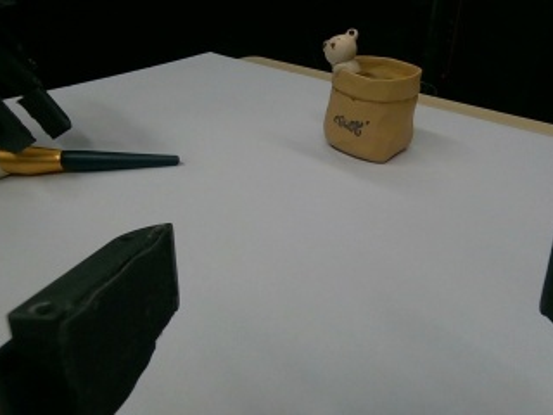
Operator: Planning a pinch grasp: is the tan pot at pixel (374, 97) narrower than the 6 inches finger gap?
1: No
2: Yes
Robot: 2
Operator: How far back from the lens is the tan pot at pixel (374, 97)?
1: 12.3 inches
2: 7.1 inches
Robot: 1
